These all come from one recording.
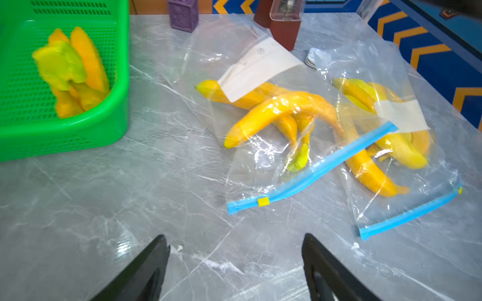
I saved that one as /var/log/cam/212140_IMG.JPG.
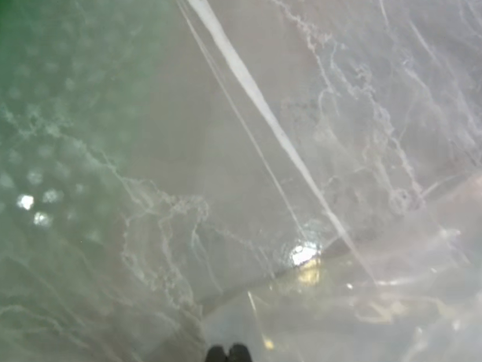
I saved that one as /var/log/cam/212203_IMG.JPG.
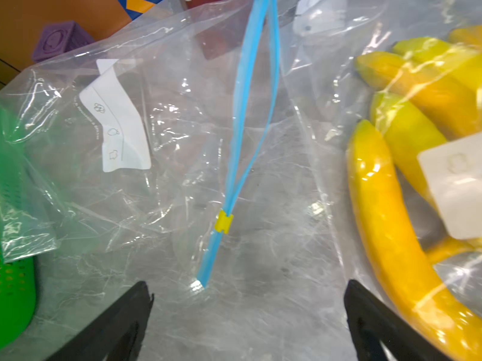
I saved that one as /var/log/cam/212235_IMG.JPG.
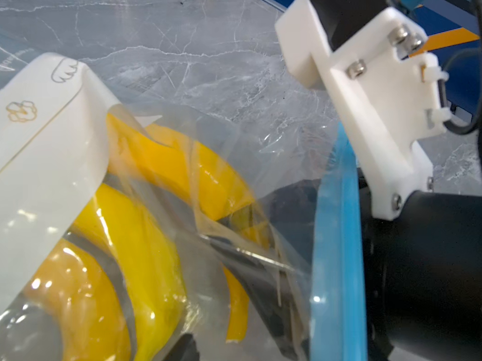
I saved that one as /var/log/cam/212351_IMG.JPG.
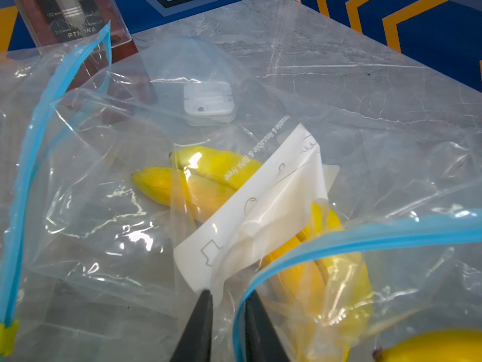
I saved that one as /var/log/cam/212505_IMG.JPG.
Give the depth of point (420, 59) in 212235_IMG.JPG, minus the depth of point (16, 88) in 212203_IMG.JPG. 5.2 cm
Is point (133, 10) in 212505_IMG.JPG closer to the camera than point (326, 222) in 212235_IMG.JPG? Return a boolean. False
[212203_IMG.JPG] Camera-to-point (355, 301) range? 12.3 cm
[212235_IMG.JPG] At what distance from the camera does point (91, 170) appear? 27.7 cm
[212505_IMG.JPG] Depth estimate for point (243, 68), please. 30.3 cm
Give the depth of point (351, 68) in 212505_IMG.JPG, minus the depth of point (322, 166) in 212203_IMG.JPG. 18.9 cm
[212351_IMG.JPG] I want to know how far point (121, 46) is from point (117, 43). 0.6 cm
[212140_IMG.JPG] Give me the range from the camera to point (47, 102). 27.3 cm
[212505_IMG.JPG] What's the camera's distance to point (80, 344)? 13.3 cm
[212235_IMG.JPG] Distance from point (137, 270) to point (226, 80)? 23.3 cm
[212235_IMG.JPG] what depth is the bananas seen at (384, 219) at 14.7 cm
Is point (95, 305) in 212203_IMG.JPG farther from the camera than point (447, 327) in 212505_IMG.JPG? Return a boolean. False
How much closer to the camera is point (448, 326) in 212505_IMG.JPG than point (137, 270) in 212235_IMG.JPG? 6.5 cm
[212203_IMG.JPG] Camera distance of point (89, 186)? 12.0 cm
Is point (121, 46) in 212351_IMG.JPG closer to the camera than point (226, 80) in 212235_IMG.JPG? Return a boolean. False
